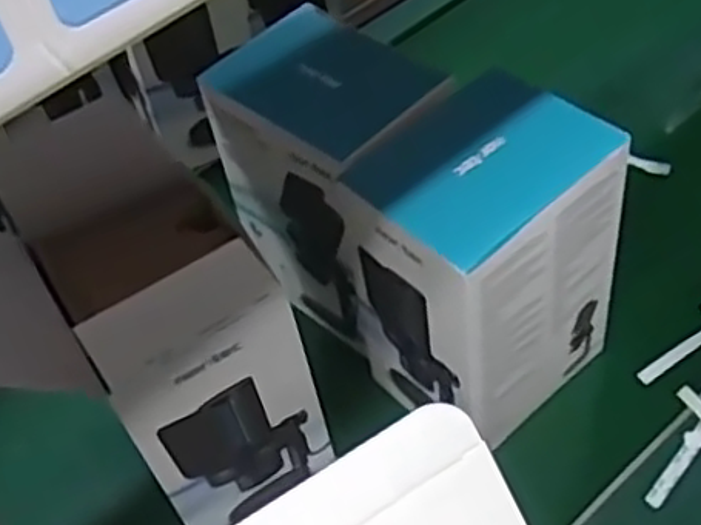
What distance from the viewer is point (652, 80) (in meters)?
1.161

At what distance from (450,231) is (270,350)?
0.422ft

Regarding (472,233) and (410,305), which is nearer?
(472,233)

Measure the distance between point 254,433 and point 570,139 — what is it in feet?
0.902

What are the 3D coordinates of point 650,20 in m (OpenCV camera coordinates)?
(0.380, -0.306, 1.164)

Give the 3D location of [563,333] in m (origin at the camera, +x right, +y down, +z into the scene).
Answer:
(0.152, 0.051, 0.661)

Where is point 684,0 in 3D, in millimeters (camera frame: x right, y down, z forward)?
(421, -330, 1157)

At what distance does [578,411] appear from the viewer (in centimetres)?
80.6

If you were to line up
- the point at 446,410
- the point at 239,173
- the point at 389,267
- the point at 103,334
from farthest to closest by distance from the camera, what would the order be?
the point at 239,173 → the point at 389,267 → the point at 103,334 → the point at 446,410

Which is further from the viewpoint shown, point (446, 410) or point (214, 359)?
point (214, 359)

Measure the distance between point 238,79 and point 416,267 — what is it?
0.658ft

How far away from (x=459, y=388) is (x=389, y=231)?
0.130 meters

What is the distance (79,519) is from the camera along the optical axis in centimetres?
78.8

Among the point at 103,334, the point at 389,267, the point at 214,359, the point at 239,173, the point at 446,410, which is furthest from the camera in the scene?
the point at 239,173

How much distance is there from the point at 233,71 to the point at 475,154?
193 millimetres

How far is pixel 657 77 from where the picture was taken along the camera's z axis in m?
1.160

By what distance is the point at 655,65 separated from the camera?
1.163 m

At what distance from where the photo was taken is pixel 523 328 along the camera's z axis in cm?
60.8

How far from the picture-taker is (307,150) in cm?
61.7

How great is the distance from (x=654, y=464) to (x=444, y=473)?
36.9cm

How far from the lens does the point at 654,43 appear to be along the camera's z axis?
3.817ft

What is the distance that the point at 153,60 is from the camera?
32.84 inches

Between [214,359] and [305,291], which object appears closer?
[214,359]
